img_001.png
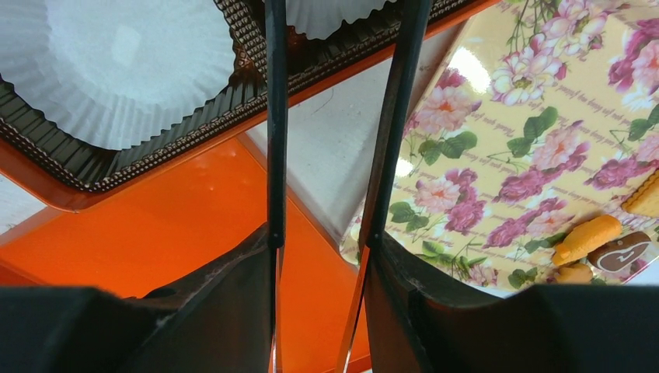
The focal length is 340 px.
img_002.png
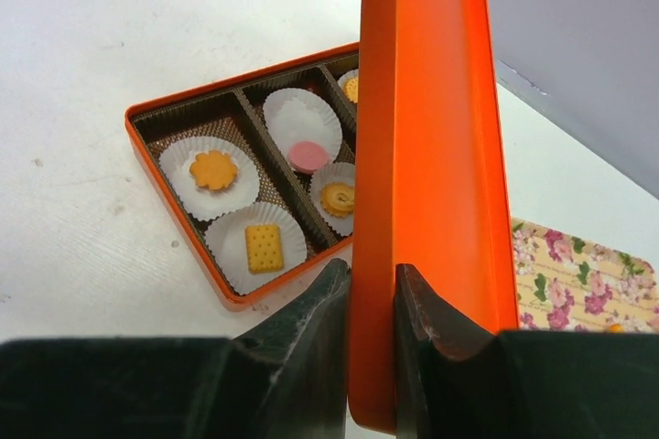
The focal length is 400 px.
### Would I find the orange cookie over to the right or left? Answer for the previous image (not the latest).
Right

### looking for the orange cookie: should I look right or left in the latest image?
Left

